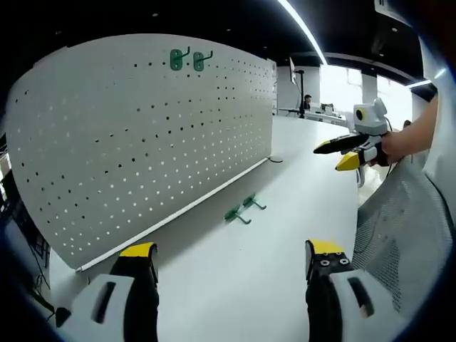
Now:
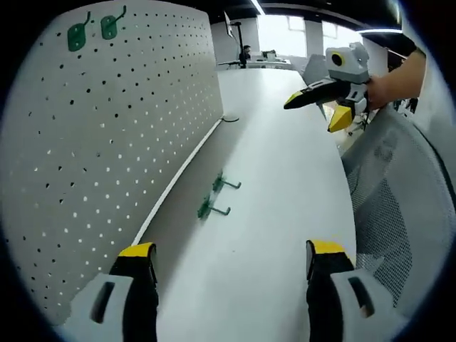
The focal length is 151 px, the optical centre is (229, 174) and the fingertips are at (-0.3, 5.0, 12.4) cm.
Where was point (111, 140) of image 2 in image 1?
[172, 145]
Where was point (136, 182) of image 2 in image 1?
[179, 182]
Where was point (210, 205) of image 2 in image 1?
[237, 214]
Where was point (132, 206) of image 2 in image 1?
[168, 197]
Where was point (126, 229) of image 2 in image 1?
[158, 210]
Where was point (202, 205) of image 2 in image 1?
[230, 211]
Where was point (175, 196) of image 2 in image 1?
[210, 202]
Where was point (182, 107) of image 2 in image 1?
[238, 138]
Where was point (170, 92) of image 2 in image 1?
[232, 123]
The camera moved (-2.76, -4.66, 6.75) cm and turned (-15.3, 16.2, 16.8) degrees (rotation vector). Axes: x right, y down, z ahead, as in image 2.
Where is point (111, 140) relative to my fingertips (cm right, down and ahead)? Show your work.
Match in image 1: (172, 145)
Lens distortion: too large to triangulate
Depth by eye ≈ 14.9 cm
Right of the camera ≈ -15.5 cm
Down from the camera ≈ -4.4 cm
Offset = (right, down, depth) − fingertips = (-15.5, -4.4, 14.9) − (-0.3, 5.0, 12.4) = (-15.2, -9.4, 2.5) cm
Between the fingers? no
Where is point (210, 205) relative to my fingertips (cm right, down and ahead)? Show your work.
Match in image 1: (237, 214)
Lens distortion: small
Without the rotation = (237, 214) rotated by (15.3, -16.2, -16.8) degrees = (200, 176)
Disparity in y = 176 − 205 = -29 px
Pixels from centre = 176 − 174 = 2 px
Depth = (focal length × move down − pixels from centre × move ahead) / disparity = (151 × (-4.66) − 2 × 6.75) / (-29) = (-703.66 − 13.5) / (-29) = -717.16 / (-29) = 24.7 cm
Right of the camera ≈ -3.2 cm
Down from the camera ≈ 5.3 cm
Offset = (right, down, depth) − fingertips = (-3.2, 5.3, 24.7) − (-0.3, 5.0, 12.4) = (-2.9, 0.3, 12.3) cm
Between the fingers? no
